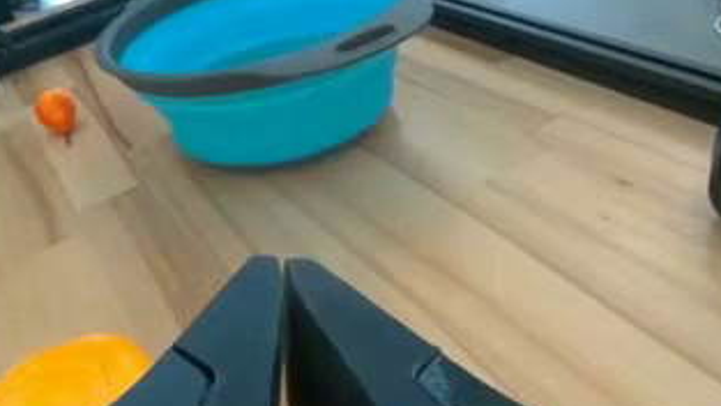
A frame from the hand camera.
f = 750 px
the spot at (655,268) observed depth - 12.8 inches.
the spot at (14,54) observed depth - 26.0 inches.
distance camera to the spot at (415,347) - 3.1 inches.
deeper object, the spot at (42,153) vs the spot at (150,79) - The spot at (42,153).
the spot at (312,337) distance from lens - 3.3 inches.
